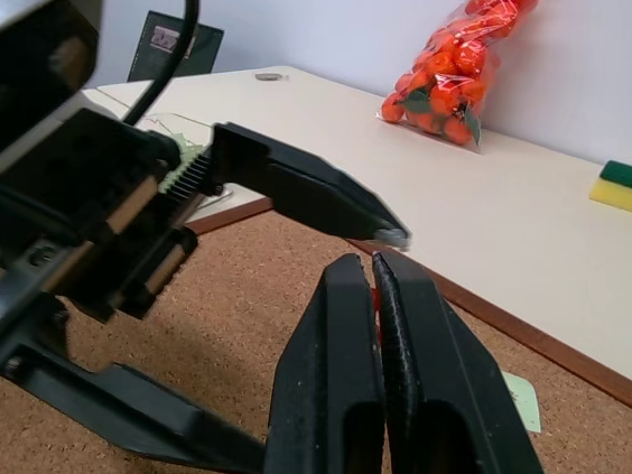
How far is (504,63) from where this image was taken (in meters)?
0.608

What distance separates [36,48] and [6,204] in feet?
0.137

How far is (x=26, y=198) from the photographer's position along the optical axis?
0.111m

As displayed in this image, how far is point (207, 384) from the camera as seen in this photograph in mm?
210

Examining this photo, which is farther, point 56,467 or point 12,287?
point 56,467

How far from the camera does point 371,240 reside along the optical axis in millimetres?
145

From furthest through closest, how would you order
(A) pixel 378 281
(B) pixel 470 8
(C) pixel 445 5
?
(C) pixel 445 5, (B) pixel 470 8, (A) pixel 378 281

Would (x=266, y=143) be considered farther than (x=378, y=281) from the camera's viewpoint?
Yes

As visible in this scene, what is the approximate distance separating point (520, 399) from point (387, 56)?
0.672 meters

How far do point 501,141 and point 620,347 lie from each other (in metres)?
0.400

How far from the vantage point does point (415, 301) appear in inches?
2.92

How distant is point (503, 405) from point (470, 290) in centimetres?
25.4

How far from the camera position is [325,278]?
0.082m

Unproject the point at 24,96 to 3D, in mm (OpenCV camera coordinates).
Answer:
(-69, -33, 104)

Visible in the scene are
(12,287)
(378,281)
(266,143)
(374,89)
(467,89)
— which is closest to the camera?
(378,281)

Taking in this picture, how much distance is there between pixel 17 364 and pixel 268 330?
0.146 metres

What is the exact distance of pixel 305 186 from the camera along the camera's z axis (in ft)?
0.467

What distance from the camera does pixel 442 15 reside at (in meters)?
0.663

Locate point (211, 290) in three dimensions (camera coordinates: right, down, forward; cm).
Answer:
(-6.4, 3.3, 27.1)

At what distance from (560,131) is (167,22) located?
929 mm

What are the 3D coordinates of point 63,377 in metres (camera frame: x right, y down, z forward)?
(-0.061, 0.034, 0.107)

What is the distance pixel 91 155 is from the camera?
123 millimetres

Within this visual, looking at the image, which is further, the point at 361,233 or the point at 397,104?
the point at 397,104
